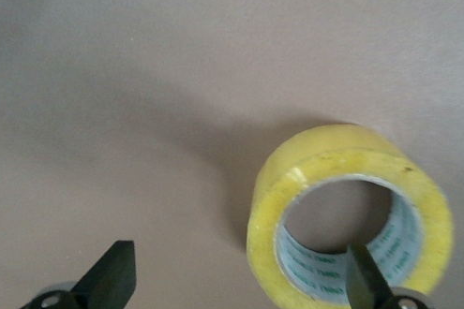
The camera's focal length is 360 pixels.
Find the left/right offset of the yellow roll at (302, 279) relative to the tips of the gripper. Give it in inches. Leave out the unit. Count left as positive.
-1.2

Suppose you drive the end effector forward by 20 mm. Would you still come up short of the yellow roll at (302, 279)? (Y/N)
Y

